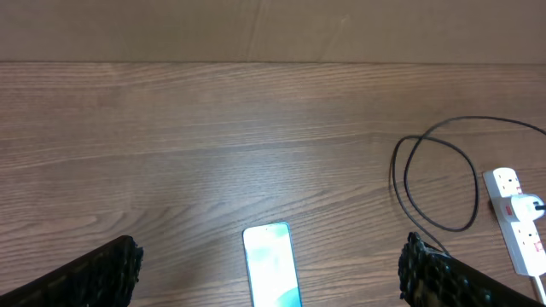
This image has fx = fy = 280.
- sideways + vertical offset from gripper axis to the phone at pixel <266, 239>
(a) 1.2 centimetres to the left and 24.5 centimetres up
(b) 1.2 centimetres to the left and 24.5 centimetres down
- (b) 1.2 centimetres to the left and 24.5 centimetres down
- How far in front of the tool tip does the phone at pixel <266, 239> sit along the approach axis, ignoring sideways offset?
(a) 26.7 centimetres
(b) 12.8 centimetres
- (a) 26.7 centimetres
